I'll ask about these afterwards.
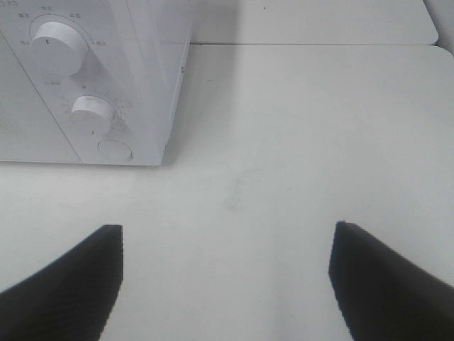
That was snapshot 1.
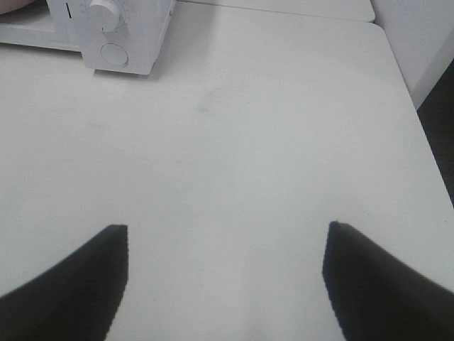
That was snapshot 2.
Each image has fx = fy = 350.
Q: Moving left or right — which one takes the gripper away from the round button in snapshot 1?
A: right
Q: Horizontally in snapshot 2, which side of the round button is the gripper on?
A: right
